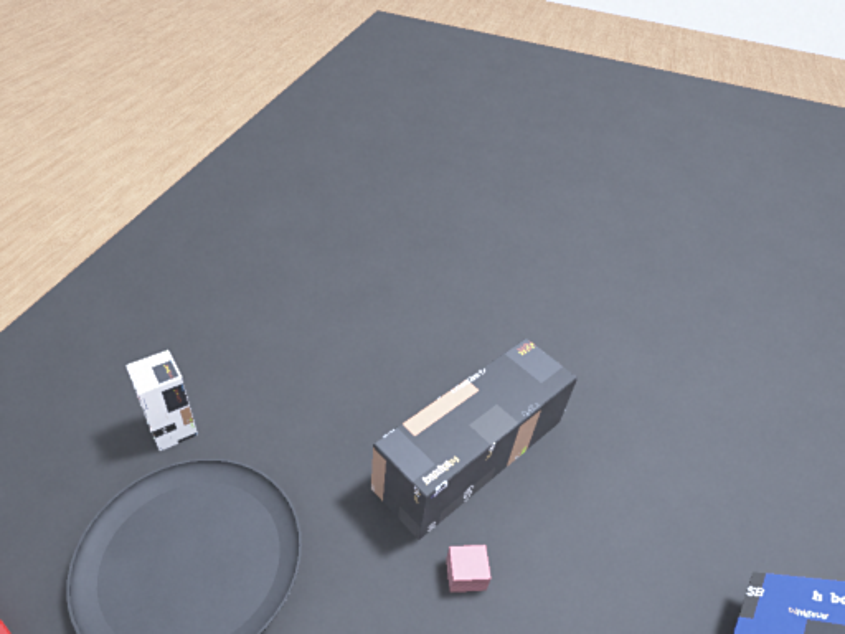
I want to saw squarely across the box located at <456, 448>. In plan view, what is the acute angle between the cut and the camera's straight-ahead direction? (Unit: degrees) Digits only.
43
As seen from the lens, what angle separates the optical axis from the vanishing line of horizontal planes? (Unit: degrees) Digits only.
44
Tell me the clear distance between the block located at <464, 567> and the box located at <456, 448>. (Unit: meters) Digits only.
0.022
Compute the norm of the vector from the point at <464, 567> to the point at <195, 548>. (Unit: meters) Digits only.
0.178
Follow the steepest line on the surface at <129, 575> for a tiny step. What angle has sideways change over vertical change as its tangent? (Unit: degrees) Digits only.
90
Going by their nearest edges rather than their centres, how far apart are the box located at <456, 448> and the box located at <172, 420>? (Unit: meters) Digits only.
0.140
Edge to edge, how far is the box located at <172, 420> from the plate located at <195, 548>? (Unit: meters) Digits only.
0.022
